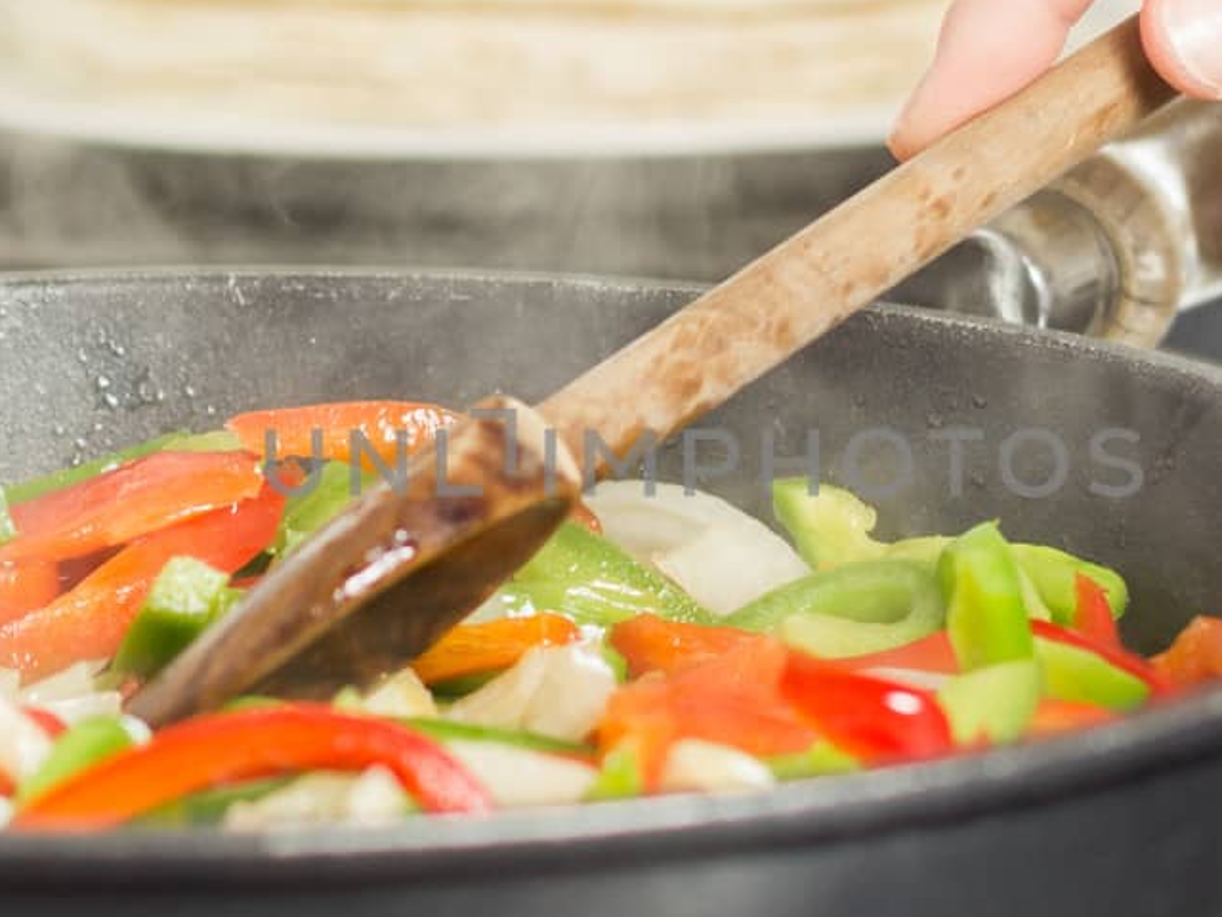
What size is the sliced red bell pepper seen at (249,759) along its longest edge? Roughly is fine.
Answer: Estimated 0.05 meters.
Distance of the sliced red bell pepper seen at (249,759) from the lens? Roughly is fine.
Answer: I'd say 0.57 meters.
